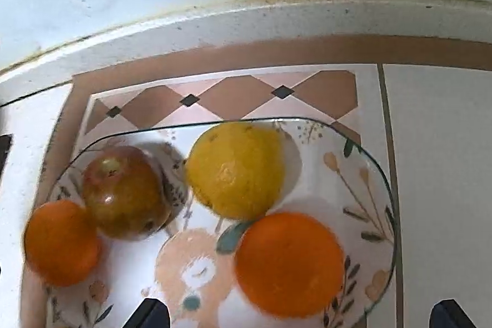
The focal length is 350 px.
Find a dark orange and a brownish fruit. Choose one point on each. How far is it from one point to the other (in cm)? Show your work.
Dark orange: at (289, 257), depth ≈ 17.5 cm
Brownish fruit: at (123, 195), depth ≈ 19.3 cm
Gap in the image plane ≈ 10.8 cm
Depth gap = 19.3 - 17.5 = 1.8 cm
Total distance = sqrt(gap in the image plane^2 + depth gap^2) = sqrt(10.8^2 + 1.8^2) = 10.9 cm
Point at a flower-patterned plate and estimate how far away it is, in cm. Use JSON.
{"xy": [181, 265], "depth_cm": 22.9}
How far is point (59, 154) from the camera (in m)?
0.282
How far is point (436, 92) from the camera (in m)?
0.258
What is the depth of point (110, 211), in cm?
19.2
